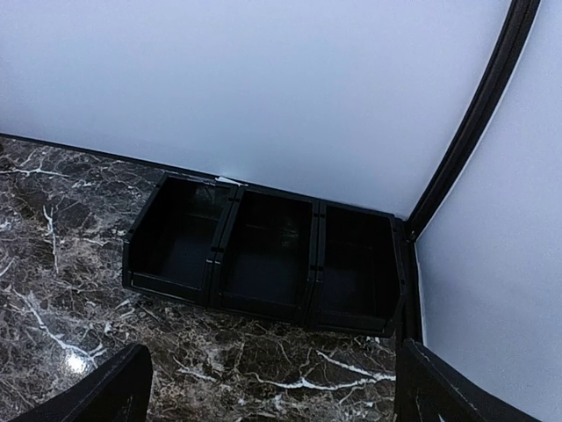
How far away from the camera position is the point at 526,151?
0.277 metres

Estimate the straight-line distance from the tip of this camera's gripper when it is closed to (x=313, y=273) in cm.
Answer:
26.2

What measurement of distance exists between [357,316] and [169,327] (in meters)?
0.241

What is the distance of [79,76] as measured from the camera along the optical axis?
48.2 cm

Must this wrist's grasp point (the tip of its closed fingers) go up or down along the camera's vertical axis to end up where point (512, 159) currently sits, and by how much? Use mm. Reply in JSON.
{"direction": "up", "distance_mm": 120}

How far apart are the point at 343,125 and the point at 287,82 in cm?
11.5

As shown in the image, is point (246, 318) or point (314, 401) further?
point (246, 318)

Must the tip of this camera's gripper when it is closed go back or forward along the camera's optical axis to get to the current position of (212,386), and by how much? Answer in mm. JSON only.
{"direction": "forward", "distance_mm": 219}

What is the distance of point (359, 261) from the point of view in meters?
0.468

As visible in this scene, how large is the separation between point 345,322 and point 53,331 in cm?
39.6

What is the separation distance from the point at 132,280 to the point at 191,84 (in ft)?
1.074

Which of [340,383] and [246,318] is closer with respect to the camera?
[340,383]

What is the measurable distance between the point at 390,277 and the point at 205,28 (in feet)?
1.493

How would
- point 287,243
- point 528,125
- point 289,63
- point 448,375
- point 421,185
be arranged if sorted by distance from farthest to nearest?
1. point 421,185
2. point 287,243
3. point 289,63
4. point 528,125
5. point 448,375

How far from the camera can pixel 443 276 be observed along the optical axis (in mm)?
429

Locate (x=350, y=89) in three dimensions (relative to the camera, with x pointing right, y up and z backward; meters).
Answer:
(0.120, 0.187, -0.426)

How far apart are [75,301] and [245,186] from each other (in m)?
0.303

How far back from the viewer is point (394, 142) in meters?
0.471

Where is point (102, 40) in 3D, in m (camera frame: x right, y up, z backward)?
(-0.309, 0.310, -0.426)

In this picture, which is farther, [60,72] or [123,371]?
[60,72]

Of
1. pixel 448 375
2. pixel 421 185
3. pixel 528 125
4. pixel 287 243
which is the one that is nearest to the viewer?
pixel 448 375

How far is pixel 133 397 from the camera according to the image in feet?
0.265

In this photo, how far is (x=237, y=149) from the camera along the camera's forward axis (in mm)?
546

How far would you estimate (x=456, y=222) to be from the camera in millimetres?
431

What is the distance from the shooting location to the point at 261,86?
452 millimetres

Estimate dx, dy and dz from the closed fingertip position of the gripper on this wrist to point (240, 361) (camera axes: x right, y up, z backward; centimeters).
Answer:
(-4.1, -13.3, -24.6)

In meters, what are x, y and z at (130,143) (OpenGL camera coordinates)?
(-0.302, 0.144, -0.581)
